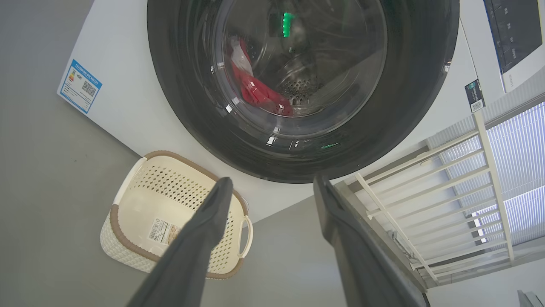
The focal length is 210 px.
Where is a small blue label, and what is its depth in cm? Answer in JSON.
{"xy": [82, 85], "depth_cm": 43.4}
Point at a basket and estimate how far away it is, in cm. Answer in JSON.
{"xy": [167, 184], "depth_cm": 54.5}
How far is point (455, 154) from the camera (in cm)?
147.7
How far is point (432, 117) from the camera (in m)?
0.415
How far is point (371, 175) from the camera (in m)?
1.719
